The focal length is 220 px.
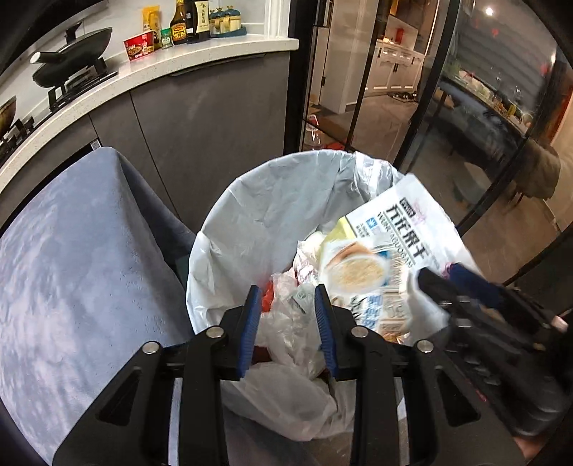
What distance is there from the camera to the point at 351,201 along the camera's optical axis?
248mm

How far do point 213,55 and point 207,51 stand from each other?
0.079ft

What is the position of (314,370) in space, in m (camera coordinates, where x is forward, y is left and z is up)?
(0.144, -0.021, -0.105)

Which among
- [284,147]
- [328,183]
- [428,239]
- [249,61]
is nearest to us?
[428,239]

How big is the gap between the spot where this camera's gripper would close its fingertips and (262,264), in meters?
0.134

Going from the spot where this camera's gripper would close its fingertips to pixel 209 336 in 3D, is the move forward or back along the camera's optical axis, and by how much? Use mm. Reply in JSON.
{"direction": "back", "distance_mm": 61}

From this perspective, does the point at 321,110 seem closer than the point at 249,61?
No

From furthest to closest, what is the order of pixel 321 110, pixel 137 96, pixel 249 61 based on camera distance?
pixel 321 110
pixel 249 61
pixel 137 96

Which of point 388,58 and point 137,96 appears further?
point 388,58

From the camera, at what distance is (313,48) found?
0.575 metres

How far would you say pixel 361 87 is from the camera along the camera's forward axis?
21.65 inches

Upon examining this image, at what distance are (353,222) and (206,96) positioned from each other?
56.2cm

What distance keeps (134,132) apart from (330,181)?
1.768 ft

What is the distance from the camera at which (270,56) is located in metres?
0.524

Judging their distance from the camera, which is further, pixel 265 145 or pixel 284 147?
pixel 284 147

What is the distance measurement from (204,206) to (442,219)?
32.14 inches

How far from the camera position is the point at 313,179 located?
0.233 metres

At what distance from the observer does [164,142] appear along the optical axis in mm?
528

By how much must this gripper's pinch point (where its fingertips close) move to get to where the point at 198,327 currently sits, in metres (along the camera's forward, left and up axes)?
(-0.015, 0.052, -0.022)

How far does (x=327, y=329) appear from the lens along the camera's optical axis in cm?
8.2

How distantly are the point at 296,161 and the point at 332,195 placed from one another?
0.211 feet

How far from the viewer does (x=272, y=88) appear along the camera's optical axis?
2.058 ft

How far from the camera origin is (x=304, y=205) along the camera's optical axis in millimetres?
258

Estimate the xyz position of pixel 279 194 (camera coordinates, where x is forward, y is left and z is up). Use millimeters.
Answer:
(230, 8, 40)

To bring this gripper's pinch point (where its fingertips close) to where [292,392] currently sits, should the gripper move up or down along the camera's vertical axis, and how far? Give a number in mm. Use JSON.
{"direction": "down", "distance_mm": 58}

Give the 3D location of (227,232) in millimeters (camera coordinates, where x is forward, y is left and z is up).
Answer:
(187, 51, 0)

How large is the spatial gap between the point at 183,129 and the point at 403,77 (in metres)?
3.136
